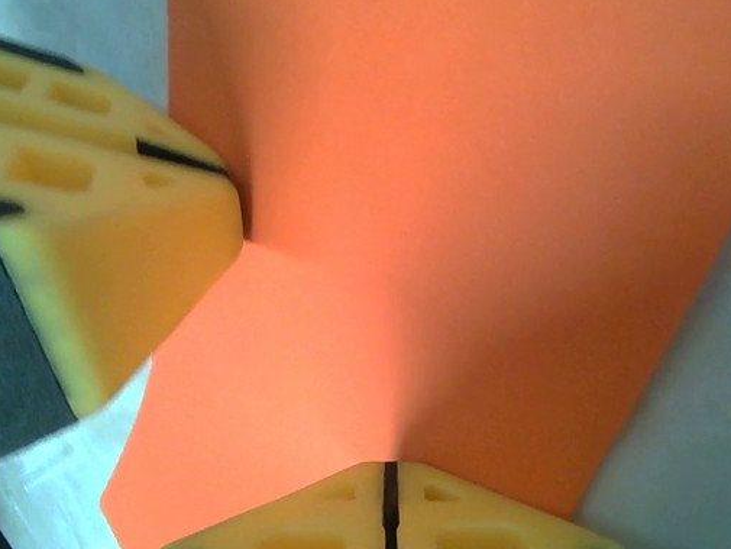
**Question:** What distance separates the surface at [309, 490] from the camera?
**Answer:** around 8.0 centimeters

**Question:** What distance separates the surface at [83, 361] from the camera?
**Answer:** around 8.1 centimeters

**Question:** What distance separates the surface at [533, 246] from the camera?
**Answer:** around 6.7 centimeters

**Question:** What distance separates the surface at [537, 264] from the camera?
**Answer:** around 6.8 centimeters

